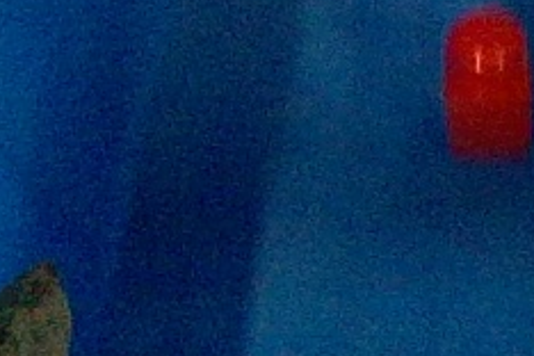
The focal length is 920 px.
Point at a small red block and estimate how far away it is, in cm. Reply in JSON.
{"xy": [487, 83], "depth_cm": 31.3}
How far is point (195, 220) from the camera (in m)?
0.35
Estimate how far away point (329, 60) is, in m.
0.40
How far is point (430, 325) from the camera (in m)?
0.32
